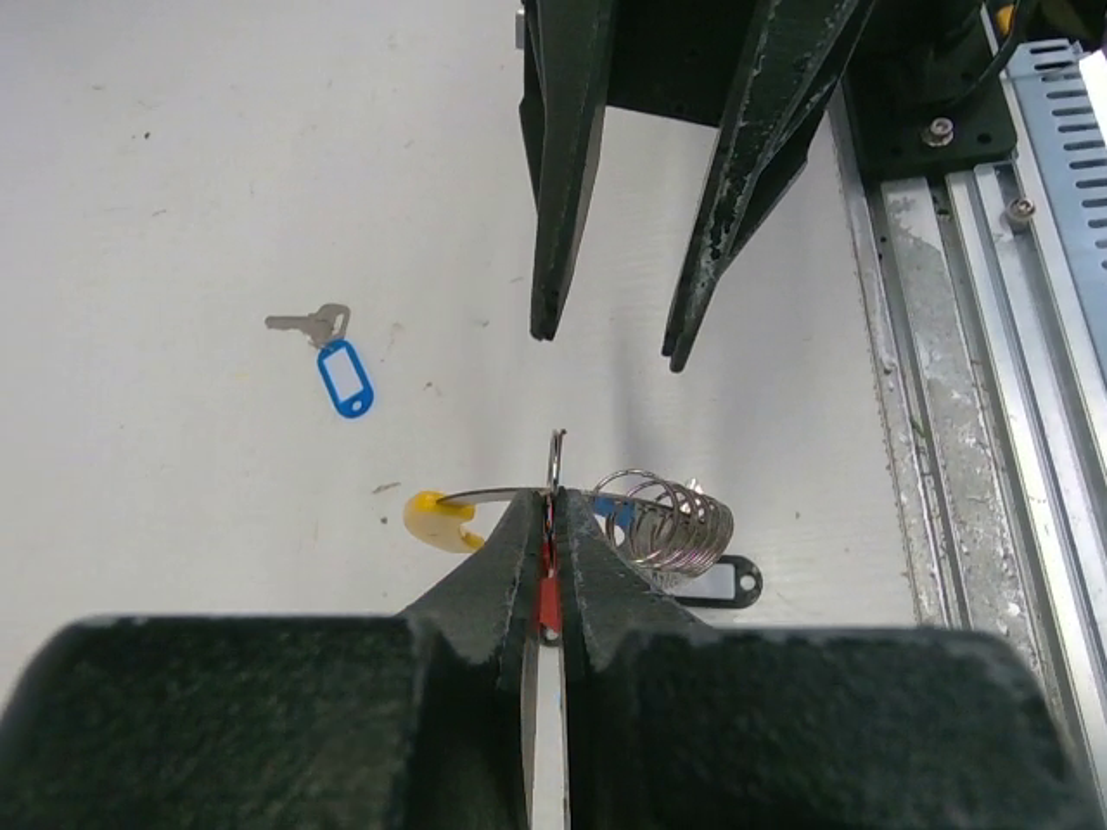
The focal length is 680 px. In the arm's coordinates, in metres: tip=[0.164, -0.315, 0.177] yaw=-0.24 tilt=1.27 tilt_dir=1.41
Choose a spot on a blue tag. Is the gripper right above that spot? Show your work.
Blue tag: pixel (339, 367)
Where the gripper would land: (641, 599)
Gap right in the image ≈ -0.157 m
Gap up in the image ≈ 0.123 m
Image right, in the arm's axes = (cos(yaw), sin(yaw)) = (cos(-0.24), sin(-0.24)) = (0.971, -0.238)
Image up, in the arm's axes = (-sin(yaw), cos(yaw)) = (0.238, 0.971)
Move = gap right · image right + gap up · image up = -0.157 · (0.971, -0.238) + 0.123 · (0.238, 0.971) = (-0.123, 0.157) m
Goal = tip + move = (0.164, -0.315) + (-0.123, 0.157) = (0.041, -0.158) m
Distance to move = √((-0.123)² + 0.157²) = 0.199 m
Lined up (within 0.02 m)? 0.199 ≥ 0.02, so no
